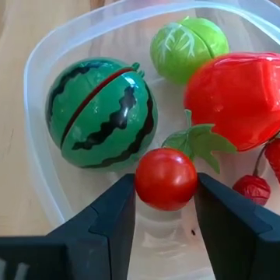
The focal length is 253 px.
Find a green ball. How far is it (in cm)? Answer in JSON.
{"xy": [190, 46], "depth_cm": 15.9}
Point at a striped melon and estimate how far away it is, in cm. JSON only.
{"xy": [100, 109], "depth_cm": 11.6}
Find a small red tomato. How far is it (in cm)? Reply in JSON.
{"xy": [166, 172], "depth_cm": 9.4}
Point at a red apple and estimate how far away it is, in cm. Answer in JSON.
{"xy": [241, 93], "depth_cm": 12.6}
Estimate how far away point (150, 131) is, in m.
0.13
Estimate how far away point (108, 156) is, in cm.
12.6
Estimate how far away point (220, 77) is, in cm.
13.3
